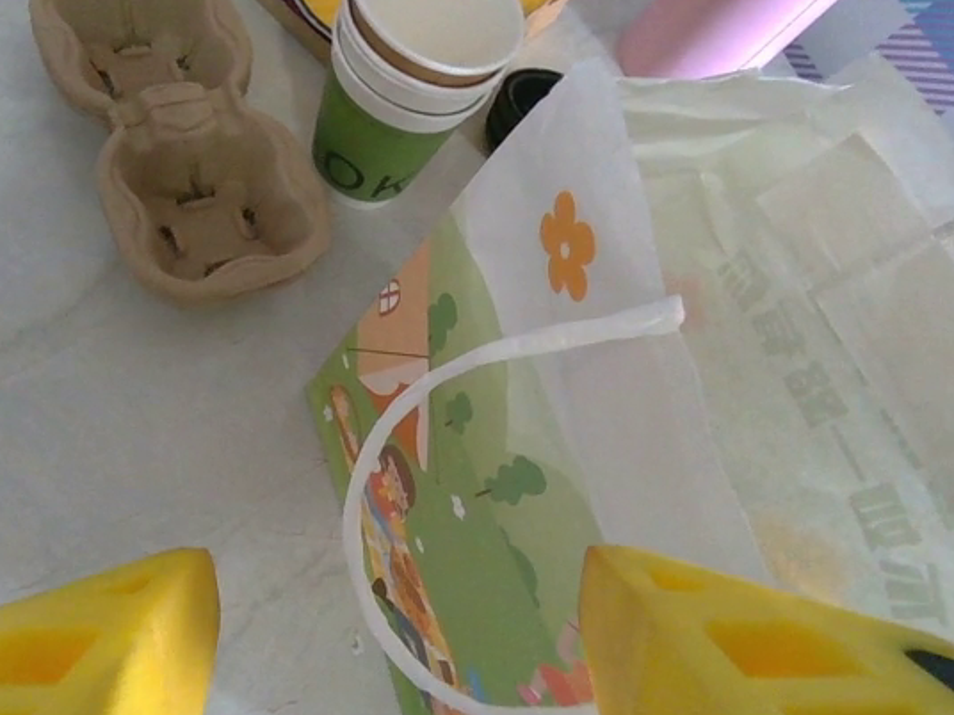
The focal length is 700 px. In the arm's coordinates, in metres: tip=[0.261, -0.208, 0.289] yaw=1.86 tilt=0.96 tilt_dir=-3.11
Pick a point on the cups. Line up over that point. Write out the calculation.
Cups: at (429, 34)
Spot straight below the gripper: (195, 643)
Offset right in the image ≈ 0.060 m
Offset up in the image ≈ 0.251 m
Image right, in the arm's axes = (cos(yaw), sin(yaw)) = (cos(1.86), sin(1.86)) = (-0.285, 0.958)
Image up, in the arm's axes = (-sin(yaw), cos(yaw)) = (-0.958, -0.285)
Move = offset right × image right + offset up × image up = 0.060 × (-0.285, 0.958) + 0.251 × (-0.958, -0.285) = (-0.258, -0.014) m
Target = tip + move = (0.261, -0.208) + (-0.258, -0.014) = (0.003, -0.222) m
Length of the move = √((-0.258)² + (-0.014)²) = 0.258 m
Already lined up (within 0.02 m)? 0.258 ≥ 0.02, so no
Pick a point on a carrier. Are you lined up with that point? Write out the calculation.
Carrier: at (182, 123)
Spot straight below the gripper: (195, 643)
Offset right in the image ≈ -0.041 m
Offset up in the image ≈ 0.242 m
Image right, in the arm's axes = (cos(yaw), sin(yaw)) = (cos(1.86), sin(1.86)) = (-0.285, 0.958)
Image up, in the arm's axes = (-sin(yaw), cos(yaw)) = (-0.958, -0.285)
Move = offset right × image right + offset up × image up = -0.041 × (-0.285, 0.958) + 0.242 × (-0.958, -0.285) = (-0.220, -0.108) m
Target = tip + move = (0.261, -0.208) + (-0.220, -0.108) = (0.041, -0.316) m
Length of the move = √((-0.220)² + (-0.108)²) = 0.245 m
Lined up (within 0.02 m)? 0.245 ≥ 0.02, so no
